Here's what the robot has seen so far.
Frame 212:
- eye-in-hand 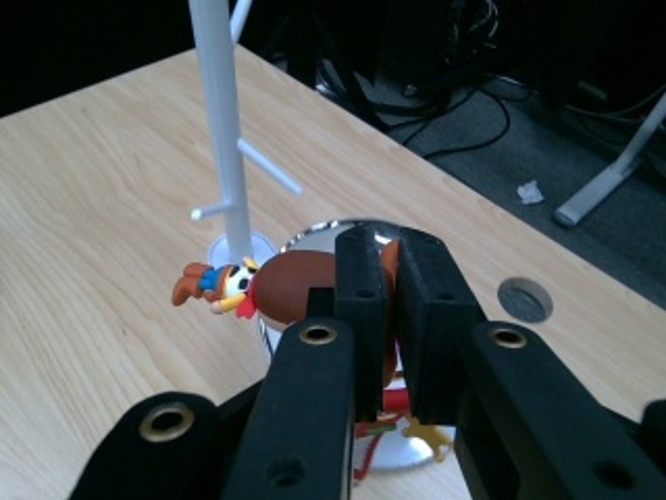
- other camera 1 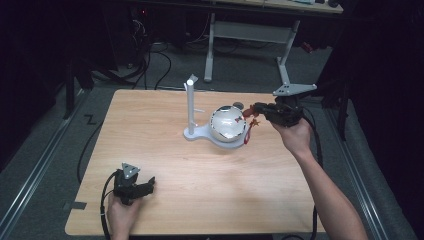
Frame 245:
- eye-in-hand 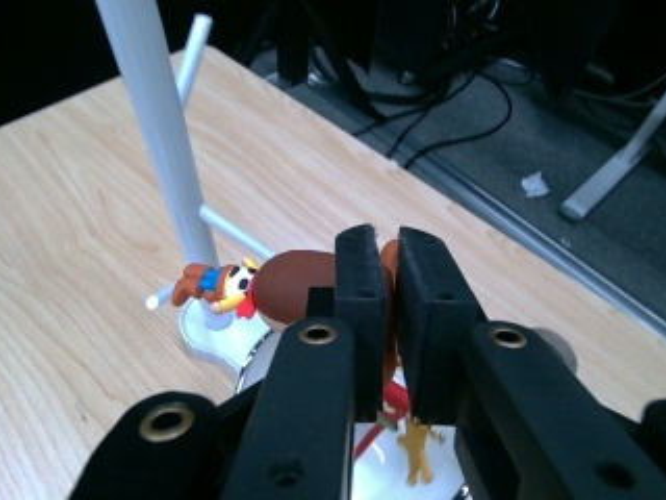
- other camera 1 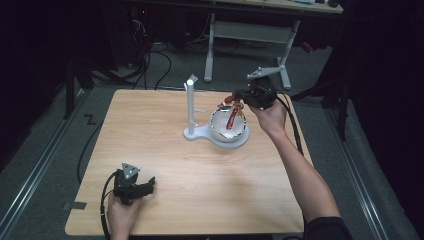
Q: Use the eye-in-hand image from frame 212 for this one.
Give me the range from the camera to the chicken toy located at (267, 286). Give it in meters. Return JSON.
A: {"result_m": 0.125}
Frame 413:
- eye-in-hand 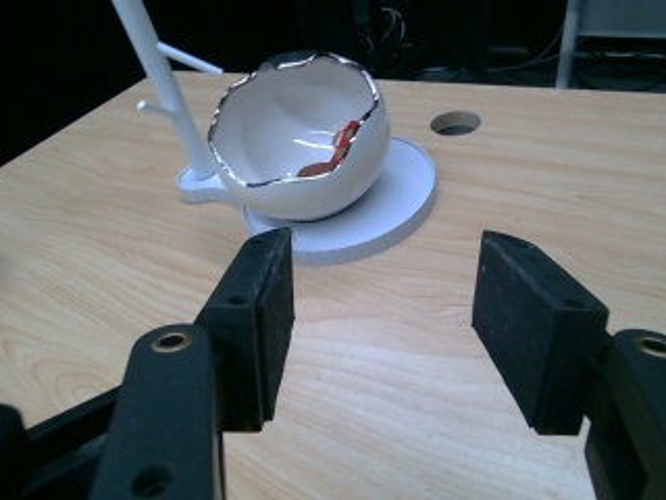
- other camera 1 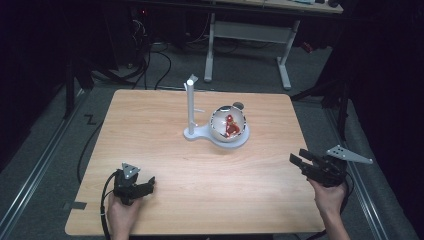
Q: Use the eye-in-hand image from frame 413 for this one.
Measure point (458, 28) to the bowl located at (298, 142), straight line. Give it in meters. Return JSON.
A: {"result_m": 1.510}
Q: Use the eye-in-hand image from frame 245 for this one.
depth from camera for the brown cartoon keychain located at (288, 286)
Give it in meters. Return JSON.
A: {"result_m": 0.119}
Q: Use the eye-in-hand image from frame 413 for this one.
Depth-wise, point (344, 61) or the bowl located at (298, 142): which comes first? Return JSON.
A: {"result": "point (344, 61)"}
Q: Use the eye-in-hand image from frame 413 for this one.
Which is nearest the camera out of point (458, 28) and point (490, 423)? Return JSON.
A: {"result": "point (490, 423)"}
